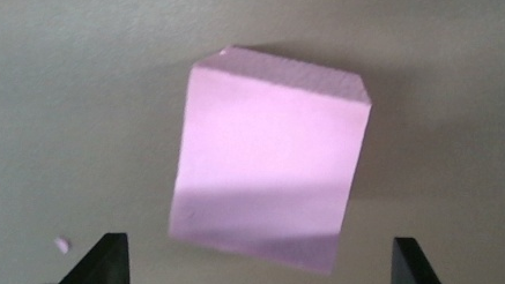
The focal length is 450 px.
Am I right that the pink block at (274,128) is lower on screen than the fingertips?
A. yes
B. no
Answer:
B
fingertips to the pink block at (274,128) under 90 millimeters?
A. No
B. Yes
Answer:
B
